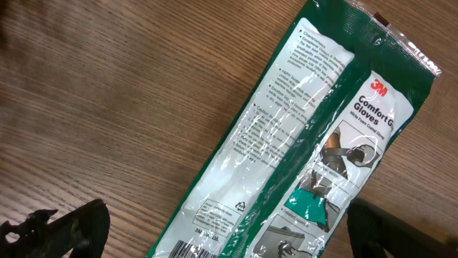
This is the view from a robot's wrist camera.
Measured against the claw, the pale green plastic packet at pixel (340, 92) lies right.
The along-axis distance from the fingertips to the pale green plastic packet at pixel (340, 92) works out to 111mm.
